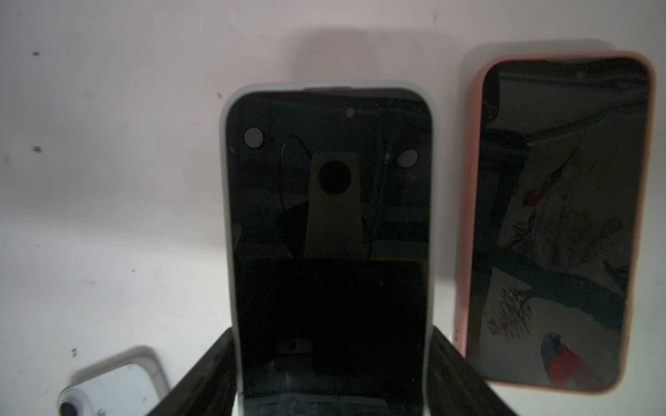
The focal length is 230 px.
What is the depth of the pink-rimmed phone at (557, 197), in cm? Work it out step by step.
Actual size ≈ 14.6 cm
Edge pixels: (541, 387), (569, 59)
Apparent size = √((569 − 541)² + (387 − 59)²) = 329 px
Distance from the camera = focal length × actual size ÷ apparent size = 230 × 14.6 ÷ 329 = 10.2 cm
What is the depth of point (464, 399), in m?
0.065
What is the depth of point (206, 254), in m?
0.139
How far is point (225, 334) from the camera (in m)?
0.087
